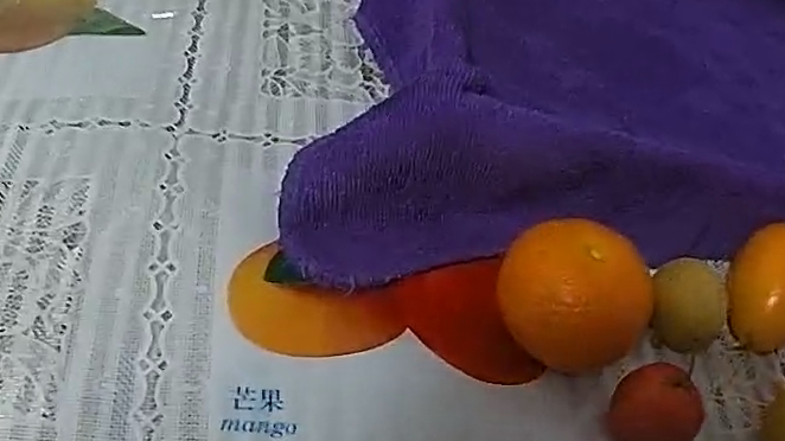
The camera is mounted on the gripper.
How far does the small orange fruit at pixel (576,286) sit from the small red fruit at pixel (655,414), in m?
Around 0.037 m, point to point.
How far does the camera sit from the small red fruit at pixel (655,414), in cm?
Maybe 16.1 cm.
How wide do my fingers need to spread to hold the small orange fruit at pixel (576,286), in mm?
About 40 mm.
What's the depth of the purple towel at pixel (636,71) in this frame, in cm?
I'd say 28.0 cm.
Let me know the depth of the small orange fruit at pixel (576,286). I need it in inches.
The depth is 6.6 in.
